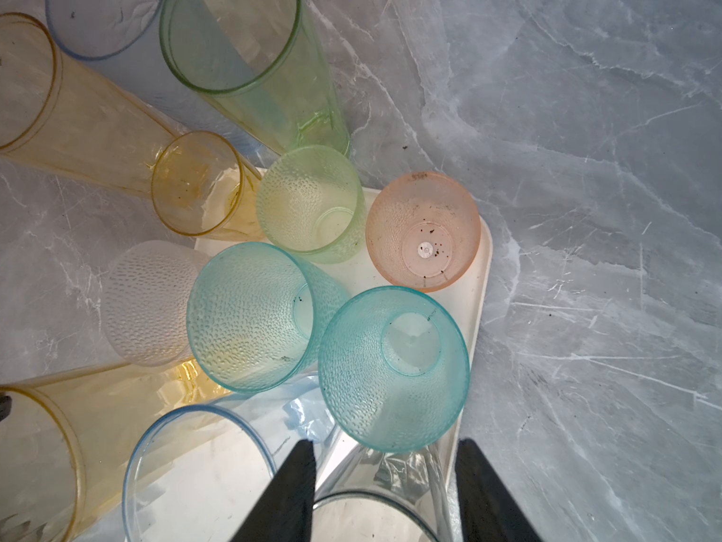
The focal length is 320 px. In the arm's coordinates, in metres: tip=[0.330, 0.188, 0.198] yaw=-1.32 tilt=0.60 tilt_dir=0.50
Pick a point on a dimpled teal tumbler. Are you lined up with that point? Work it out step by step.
Dimpled teal tumbler: pixel (393, 351)
Spot straight below the gripper: (410, 395)
Offset right in the picture ≈ -0.008 m
Offset up in the picture ≈ 0.021 m
Picture right, in the arm's axes = (cos(yaw), sin(yaw)) = (cos(-1.32), sin(-1.32)) = (0.248, -0.969)
Picture up, in the arm's axes = (-sin(yaw), cos(yaw)) = (0.969, 0.248)
Move = offset right * picture right + offset up * picture up = -0.008 * (0.248, -0.969) + 0.021 * (0.969, 0.248) = (0.018, 0.013) m
New position = tip + move = (0.330, 0.188) + (0.018, 0.013) = (0.348, 0.201) m
Length of the move = sqrt(0.018^2 + 0.013^2) = 0.022 m
Lined up (within 0.02 m)? 0.022 >= 0.02, so no
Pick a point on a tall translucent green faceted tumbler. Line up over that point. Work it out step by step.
Tall translucent green faceted tumbler: pixel (258, 87)
Spot straight below the gripper: (410, 395)
Offset right in the picture ≈ -0.078 m
Offset up in the picture ≈ 0.151 m
Picture right, in the arm's axes = (cos(yaw), sin(yaw)) = (cos(-1.32), sin(-1.32)) = (0.248, -0.969)
Picture up, in the arm's axes = (-sin(yaw), cos(yaw)) = (0.969, 0.248)
Move = offset right * picture right + offset up * picture up = -0.078 * (0.248, -0.969) + 0.151 * (0.969, 0.248) = (0.127, 0.113) m
New position = tip + move = (0.330, 0.188) + (0.127, 0.113) = (0.457, 0.301) m
Length of the move = sqrt(0.127^2 + 0.113^2) = 0.170 m
Lined up before moving (within 0.02 m)? 0.170 >= 0.02, so no
